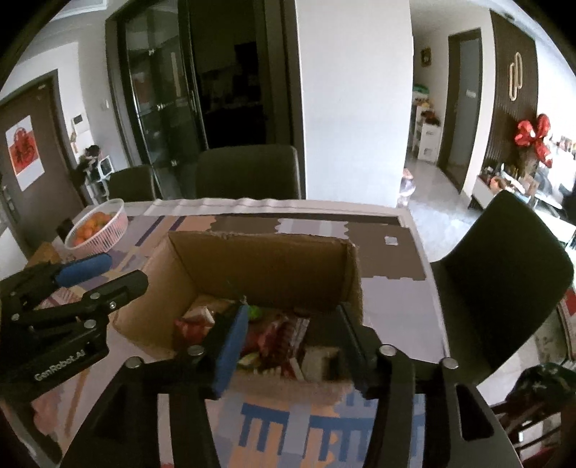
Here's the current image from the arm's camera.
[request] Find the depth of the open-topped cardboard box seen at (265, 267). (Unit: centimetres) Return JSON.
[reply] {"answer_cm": 27.0}
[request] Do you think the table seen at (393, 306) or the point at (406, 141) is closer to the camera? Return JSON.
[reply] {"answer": "table seen at (393, 306)"}
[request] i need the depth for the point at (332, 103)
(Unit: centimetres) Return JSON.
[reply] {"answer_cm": 99.5}
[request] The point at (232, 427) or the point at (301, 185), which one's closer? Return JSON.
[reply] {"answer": "point at (232, 427)"}
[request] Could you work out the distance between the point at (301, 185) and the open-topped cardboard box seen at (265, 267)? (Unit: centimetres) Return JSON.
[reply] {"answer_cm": 117.8}
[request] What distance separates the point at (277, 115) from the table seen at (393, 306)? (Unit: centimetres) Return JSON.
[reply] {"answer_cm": 134.6}
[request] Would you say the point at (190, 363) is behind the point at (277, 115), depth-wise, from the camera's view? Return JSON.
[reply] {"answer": false}
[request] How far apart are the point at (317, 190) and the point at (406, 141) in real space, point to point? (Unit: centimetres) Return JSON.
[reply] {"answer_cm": 64.5}
